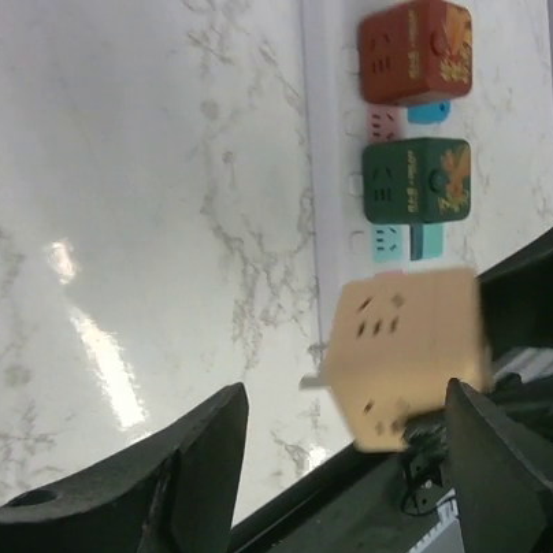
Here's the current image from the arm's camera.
TCP to the white power strip at 346,259 along tool axis (cm):
21
